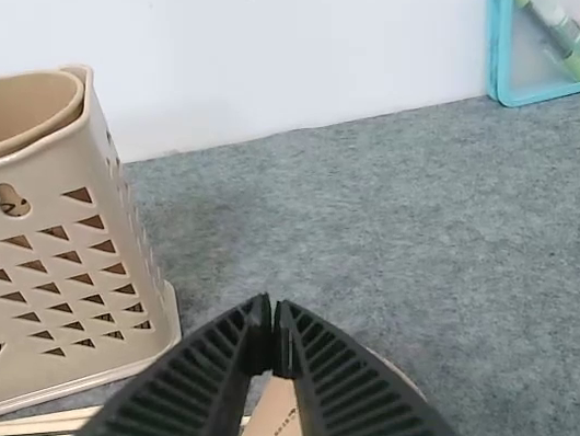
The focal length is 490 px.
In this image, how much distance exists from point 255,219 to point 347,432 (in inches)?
12.49

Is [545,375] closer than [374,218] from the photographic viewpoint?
Yes

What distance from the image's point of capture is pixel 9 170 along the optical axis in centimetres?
20.9

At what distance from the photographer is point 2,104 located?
0.26 meters

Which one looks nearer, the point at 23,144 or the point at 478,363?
the point at 23,144

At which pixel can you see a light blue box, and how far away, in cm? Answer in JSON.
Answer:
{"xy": [569, 27], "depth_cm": 47.5}

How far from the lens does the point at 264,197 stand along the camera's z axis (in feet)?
1.38

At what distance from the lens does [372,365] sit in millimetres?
102

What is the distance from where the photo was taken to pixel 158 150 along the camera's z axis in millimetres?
498

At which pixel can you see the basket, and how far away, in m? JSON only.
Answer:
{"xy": [44, 279], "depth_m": 0.253}

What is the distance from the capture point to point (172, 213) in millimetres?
422

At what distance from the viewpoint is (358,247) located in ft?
1.17

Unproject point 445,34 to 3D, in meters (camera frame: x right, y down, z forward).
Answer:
(0.152, -0.178, 0.476)

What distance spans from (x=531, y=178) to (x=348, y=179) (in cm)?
14.9

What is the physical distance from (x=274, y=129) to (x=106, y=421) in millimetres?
436

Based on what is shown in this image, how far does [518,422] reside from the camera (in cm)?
24.2

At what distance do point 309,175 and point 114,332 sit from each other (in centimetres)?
21.3

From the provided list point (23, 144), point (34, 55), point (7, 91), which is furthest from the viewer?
point (34, 55)

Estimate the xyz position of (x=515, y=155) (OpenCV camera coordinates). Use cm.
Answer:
(19.6, -5.5, 42.3)
